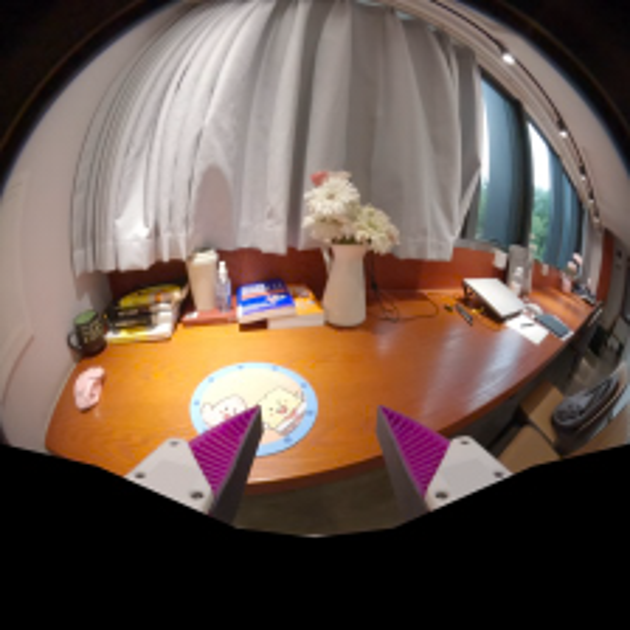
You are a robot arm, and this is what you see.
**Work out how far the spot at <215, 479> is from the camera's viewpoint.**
7.3 centimeters

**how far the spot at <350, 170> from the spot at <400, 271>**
42.7 centimeters

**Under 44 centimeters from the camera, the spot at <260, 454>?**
yes

